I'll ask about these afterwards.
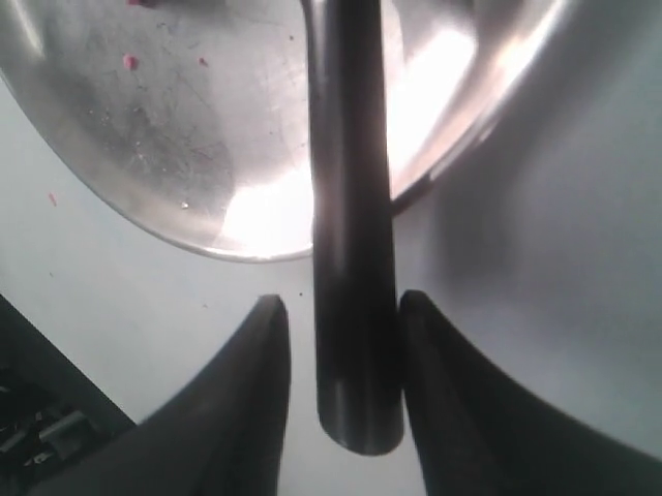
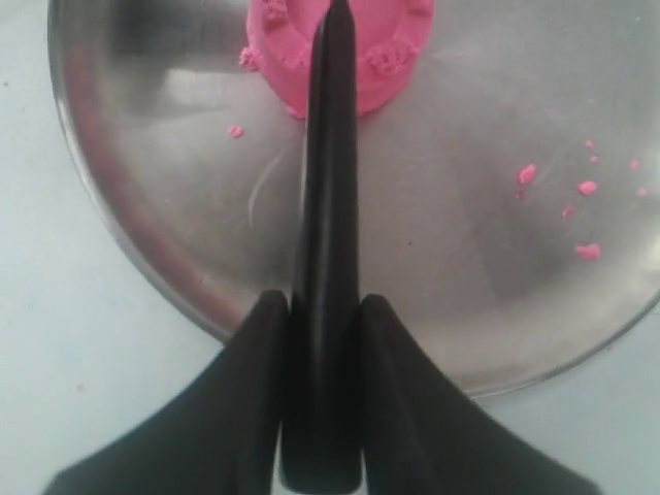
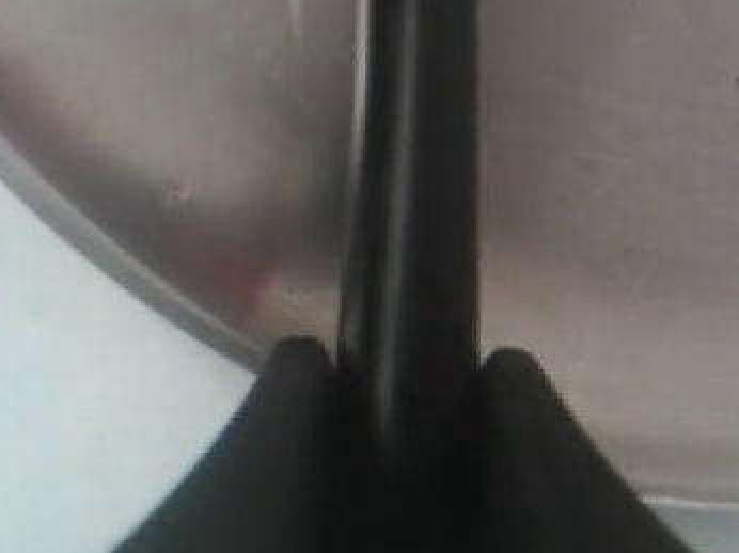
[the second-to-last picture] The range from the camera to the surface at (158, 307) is one hundred ninety-five millimetres.
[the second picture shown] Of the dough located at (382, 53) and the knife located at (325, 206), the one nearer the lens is the knife.
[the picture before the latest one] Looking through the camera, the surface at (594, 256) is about two hundred fourteen millimetres away.
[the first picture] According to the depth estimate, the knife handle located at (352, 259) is one hundred six millimetres from the camera.
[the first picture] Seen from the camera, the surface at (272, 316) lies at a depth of one hundred seven millimetres.
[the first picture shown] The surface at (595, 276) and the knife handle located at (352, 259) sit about fifty-nine millimetres from each other.
